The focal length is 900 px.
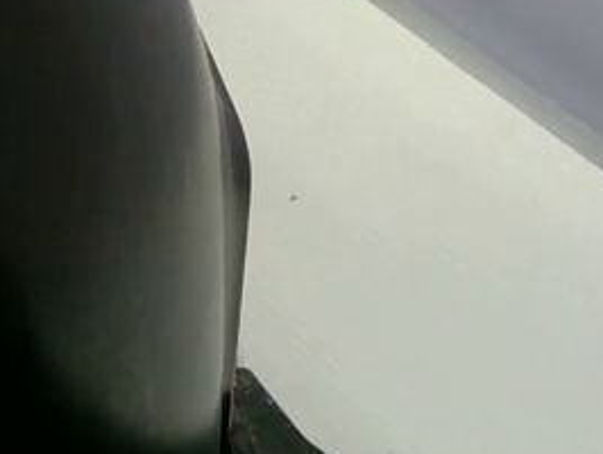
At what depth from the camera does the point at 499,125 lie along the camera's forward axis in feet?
1.439

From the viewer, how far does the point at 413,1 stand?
1.576 feet

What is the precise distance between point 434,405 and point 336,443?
44 millimetres

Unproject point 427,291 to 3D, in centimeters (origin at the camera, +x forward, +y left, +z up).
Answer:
(37.3, -5.0, -2.6)

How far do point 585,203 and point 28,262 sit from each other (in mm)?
395

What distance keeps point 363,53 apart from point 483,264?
4.77 inches

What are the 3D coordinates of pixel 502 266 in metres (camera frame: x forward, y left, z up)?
(0.391, -0.083, -0.017)

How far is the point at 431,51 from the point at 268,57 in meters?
0.086

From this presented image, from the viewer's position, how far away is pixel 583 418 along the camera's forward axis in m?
0.359

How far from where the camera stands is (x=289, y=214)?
37.5 cm

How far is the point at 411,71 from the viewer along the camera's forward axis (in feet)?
1.456

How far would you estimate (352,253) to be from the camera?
1.224 feet

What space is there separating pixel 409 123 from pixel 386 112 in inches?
0.45

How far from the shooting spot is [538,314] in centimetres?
38.2

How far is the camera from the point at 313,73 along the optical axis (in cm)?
42.5

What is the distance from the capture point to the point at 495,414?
1.146 feet

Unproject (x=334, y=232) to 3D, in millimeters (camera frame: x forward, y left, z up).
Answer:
(377, -13, -3)

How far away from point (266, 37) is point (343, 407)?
0.186 m
